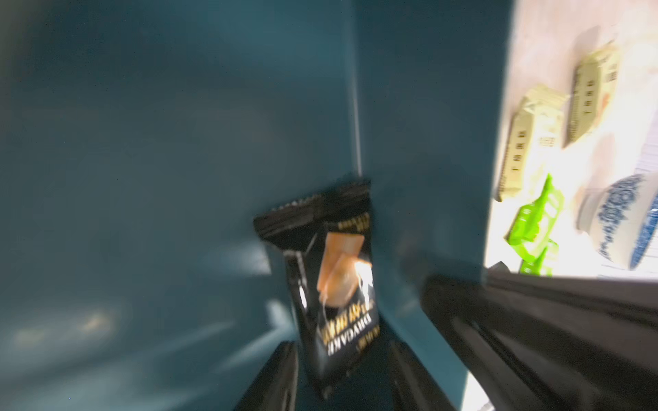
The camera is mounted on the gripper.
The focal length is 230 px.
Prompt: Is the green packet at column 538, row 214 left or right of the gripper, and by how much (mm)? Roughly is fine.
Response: 184 millimetres to the right

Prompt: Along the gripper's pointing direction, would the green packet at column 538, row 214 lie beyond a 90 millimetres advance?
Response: yes

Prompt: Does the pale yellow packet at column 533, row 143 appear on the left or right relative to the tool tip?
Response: right

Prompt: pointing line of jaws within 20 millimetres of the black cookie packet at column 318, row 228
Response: no

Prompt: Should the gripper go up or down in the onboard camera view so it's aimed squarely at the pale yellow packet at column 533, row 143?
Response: up

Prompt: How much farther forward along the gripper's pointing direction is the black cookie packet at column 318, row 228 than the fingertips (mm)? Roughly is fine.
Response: around 27 millimetres

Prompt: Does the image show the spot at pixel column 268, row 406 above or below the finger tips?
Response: below

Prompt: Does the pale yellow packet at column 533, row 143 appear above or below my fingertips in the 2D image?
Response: above

